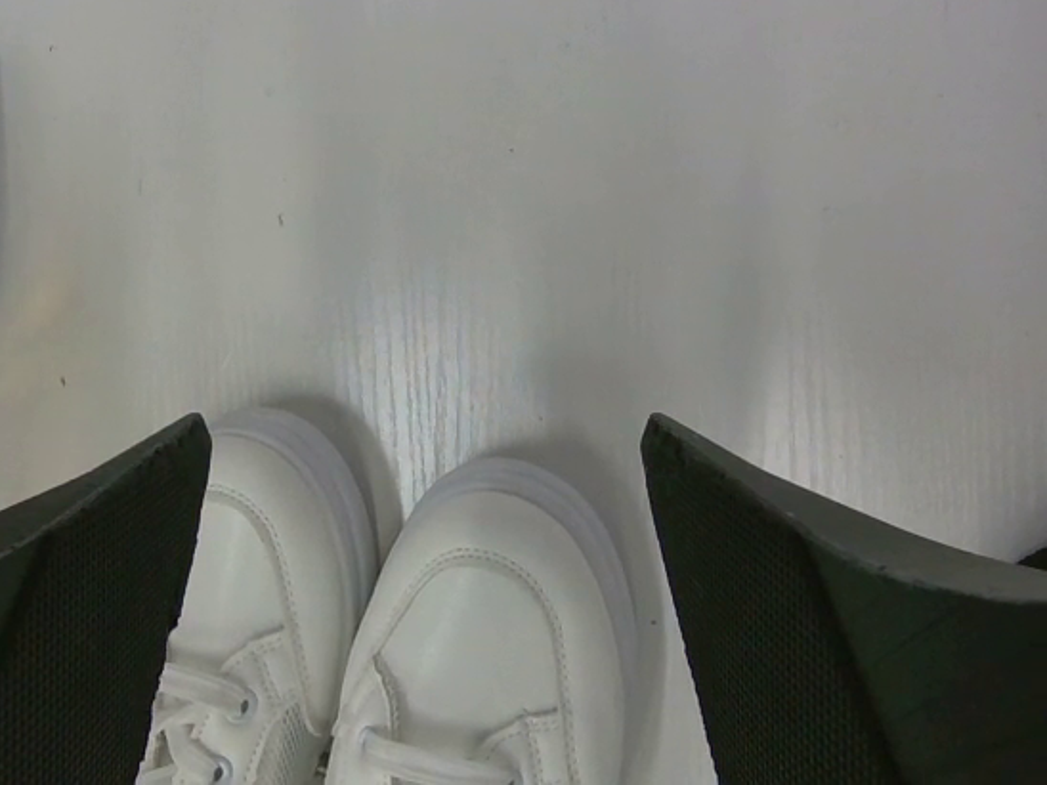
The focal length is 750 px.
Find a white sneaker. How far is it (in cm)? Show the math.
Pixel: (493, 656)
Edges: (366, 615), (635, 651)
Apparent span = sqrt((635 - 366)^2 + (651 - 615)^2) = 271 px
Actual span ≈ 8.0 cm
Depth = focal length * actual span / apparent span = 750 * 8.0 / 271 = 22.1 cm
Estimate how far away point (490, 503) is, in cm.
21.6
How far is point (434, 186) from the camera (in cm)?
25.6
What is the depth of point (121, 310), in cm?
29.7
